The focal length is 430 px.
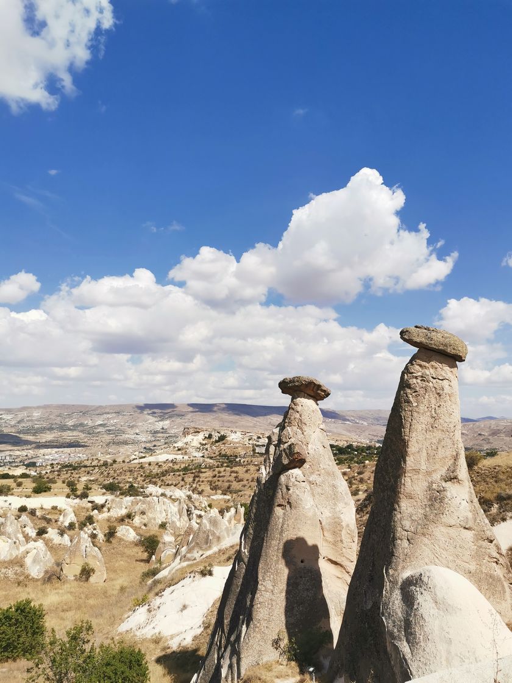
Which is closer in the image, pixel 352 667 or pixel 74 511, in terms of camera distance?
pixel 352 667

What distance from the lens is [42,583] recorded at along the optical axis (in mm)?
23859

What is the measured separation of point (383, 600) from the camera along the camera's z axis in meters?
6.20

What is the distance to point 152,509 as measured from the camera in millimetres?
40250

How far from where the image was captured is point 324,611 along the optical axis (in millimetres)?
8977

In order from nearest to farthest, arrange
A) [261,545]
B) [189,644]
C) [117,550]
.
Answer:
[261,545] < [189,644] < [117,550]

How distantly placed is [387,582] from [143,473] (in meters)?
68.7

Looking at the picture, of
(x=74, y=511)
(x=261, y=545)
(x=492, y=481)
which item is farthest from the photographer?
(x=74, y=511)

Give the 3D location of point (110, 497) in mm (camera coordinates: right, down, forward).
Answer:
(-15768, 16822, 46281)

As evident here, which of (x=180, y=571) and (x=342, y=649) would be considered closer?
(x=342, y=649)

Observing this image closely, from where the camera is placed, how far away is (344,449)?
253 feet

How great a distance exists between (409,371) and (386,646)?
3939mm

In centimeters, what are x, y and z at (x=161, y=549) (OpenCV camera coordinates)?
(-636, 1397, 2877)

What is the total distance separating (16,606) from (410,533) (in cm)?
1531

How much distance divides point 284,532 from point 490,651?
4860 mm

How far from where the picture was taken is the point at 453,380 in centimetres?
687

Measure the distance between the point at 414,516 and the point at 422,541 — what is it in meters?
0.34

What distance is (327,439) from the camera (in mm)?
11594

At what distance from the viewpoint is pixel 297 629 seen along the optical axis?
880cm

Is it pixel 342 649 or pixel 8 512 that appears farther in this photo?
pixel 8 512

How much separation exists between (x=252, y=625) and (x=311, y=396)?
203 inches

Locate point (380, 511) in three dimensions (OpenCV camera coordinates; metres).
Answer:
(2.03, 2.78, 7.03)

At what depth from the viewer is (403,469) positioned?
21.9ft
